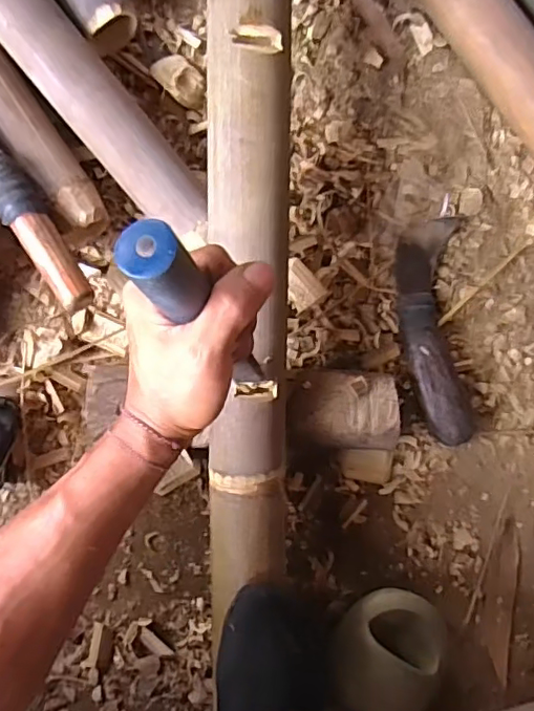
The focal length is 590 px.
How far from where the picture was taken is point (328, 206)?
1.873 feet

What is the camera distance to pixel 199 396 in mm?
292

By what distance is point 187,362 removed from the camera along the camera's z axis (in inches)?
11.18

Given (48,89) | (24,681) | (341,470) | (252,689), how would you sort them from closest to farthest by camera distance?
1. (24,681)
2. (252,689)
3. (48,89)
4. (341,470)

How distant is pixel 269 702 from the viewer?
1.401 feet

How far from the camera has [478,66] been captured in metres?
0.57

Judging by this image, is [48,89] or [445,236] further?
[445,236]

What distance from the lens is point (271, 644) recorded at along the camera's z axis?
0.44 metres

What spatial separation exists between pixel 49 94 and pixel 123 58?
9.2 centimetres

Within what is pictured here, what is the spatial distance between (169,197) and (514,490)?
42.8 centimetres

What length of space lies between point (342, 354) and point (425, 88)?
0.864ft

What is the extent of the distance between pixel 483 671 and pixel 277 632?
259 mm

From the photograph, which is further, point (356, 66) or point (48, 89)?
point (356, 66)

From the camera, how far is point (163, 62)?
564 millimetres

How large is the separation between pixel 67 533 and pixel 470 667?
469 millimetres

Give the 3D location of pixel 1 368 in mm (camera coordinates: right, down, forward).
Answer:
(-241, 13, 525)

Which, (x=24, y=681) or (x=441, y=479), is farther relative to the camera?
(x=441, y=479)

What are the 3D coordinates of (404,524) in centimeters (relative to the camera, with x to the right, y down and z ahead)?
(13.4, 16.8, 57.1)

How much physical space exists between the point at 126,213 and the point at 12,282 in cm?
12.3

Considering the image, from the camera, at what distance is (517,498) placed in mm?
584

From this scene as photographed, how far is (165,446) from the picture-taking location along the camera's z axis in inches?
12.06

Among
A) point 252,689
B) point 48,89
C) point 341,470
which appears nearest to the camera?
point 252,689

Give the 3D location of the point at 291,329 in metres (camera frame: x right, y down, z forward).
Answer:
(0.022, -0.022, 0.569)
